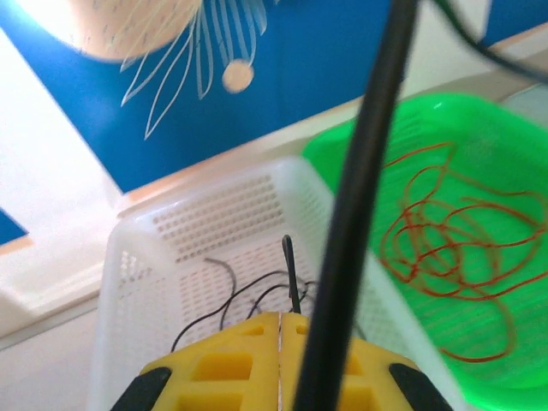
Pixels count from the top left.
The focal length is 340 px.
Camera-wise, the green basket @ (402, 121) or the point at (489, 364), which is closer? Reply in plain English. -> Out of the green basket @ (402, 121) and the point at (489, 364), closest to the camera is the point at (489, 364).
how far away is the white basket @ (214, 214) from the camera in this shot
Reply in plain English. -> The z-distance from the camera to the white basket @ (214, 214) is 0.454 m.
Estimate the distance between the camera and the point at (308, 220). Reply in plain English. -> The camera is separated from the point at (308, 220) by 0.416 m.
Can you tell how far the point at (116, 138) is from the camera? Reply in plain English. -> Seen from the camera, the point at (116, 138) lies at a depth of 0.384 m.
